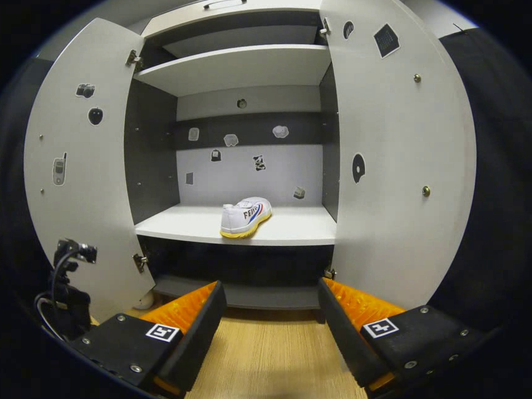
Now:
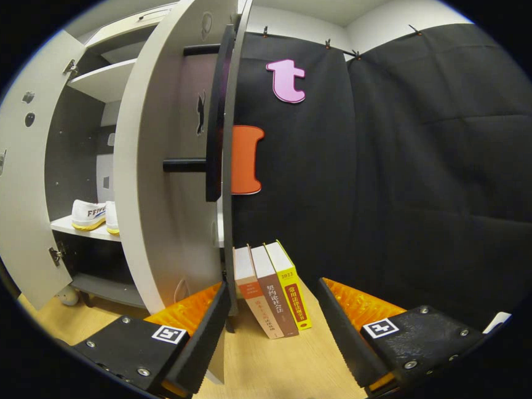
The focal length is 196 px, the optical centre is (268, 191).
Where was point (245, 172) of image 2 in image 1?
hidden
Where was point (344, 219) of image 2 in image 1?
hidden
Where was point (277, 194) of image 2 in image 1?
hidden
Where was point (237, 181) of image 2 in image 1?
hidden
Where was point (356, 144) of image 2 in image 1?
hidden
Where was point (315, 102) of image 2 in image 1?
hidden
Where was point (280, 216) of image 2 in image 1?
hidden
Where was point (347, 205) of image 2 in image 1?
hidden
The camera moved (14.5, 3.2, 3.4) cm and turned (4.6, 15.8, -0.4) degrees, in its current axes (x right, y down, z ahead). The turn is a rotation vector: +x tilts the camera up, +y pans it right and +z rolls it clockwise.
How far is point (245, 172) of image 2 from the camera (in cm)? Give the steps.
In image 1: hidden, so can't triangulate
Depth: about 75.8 cm
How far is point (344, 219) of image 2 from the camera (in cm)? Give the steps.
In image 1: hidden, so can't triangulate
Depth: about 85.5 cm
